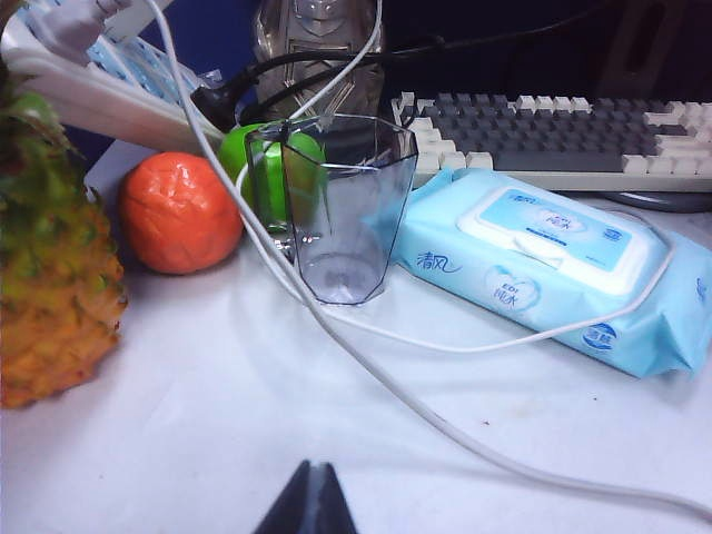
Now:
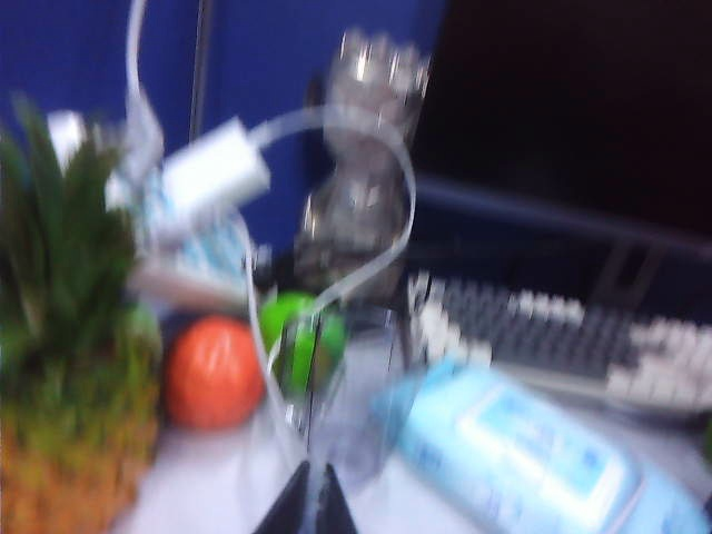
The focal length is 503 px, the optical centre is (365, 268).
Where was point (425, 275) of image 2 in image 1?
[409, 96]
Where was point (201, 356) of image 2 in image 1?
[157, 188]
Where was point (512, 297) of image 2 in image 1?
[510, 103]
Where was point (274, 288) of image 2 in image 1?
[235, 125]
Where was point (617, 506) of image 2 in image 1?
[647, 274]
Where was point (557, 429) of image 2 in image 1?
[573, 214]
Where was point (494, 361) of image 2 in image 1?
[496, 169]
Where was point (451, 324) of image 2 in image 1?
[444, 140]
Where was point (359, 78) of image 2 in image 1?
out of view
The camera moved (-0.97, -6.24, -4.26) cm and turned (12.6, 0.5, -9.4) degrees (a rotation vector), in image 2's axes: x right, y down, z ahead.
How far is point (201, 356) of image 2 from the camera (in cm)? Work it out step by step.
Match in image 1: (157, 188)
Lens distortion: small
Without the rotation = (157, 188) rotated by (-12.6, -0.5, 9.4) degrees = (162, 266)
Disparity in y = 266 − 356 = -90 px
Pixels from centre = 266 − 268 = -2 px
Depth = (focal length × move down − pixels from centre × move ahead) / disparity = (503 × (-6.24) − (-2) × (-4.26)) / (-90) = (-3138.72 − 8.52) / (-90) = -3147.24 / (-90) = 35.0 cm
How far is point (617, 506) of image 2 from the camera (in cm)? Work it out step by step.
Match in image 1: (647, 274)
Lens distortion: small
Without the rotation = (647, 274) rotated by (-12.6, -0.5, 9.4) degrees = (638, 434)
Disparity in y = 434 − 506 = -72 px
Pixels from centre = 434 − 268 = 166 px
Depth = (focal length × move down − pixels from centre × move ahead) / disparity = (503 × (-6.24) − 166 × (-4.26)) / (-72) = (-3138.72 − (-707.16)) / (-72) = -2431.56 / (-72) = 33.8 cm
